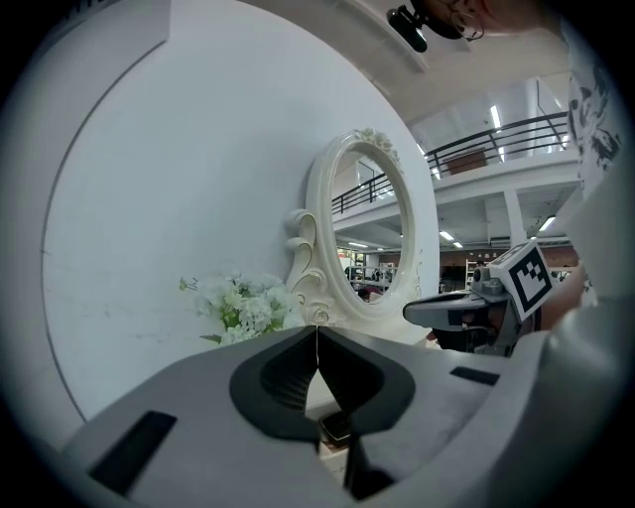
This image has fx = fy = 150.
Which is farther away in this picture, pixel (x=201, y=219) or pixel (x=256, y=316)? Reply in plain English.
Of pixel (x=201, y=219) and pixel (x=256, y=316), the one with the larger depth is pixel (x=201, y=219).
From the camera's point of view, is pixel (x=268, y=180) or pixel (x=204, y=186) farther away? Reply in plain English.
In terms of distance to the camera, between pixel (x=204, y=186) and pixel (x=268, y=180) the larger belongs to pixel (x=268, y=180).
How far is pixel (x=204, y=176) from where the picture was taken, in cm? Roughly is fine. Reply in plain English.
Looking through the camera, pixel (x=204, y=176) is about 25 centimetres away.
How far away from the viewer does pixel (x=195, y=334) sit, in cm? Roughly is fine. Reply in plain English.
Along the camera's viewing axis, pixel (x=195, y=334) is 23 centimetres out.
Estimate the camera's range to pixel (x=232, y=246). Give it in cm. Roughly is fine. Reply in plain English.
The z-distance from the camera to pixel (x=232, y=246) is 28 centimetres.
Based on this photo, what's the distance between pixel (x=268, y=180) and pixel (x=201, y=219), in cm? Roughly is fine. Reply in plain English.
Straight-line distance, pixel (x=268, y=180) to pixel (x=201, y=219): 17 centimetres.
